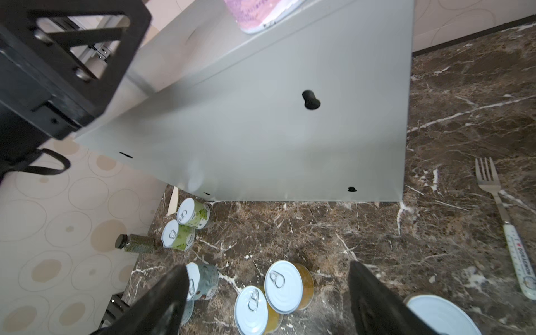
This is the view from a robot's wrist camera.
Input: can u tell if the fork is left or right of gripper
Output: right
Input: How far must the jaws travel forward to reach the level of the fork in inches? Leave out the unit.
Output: 7.3
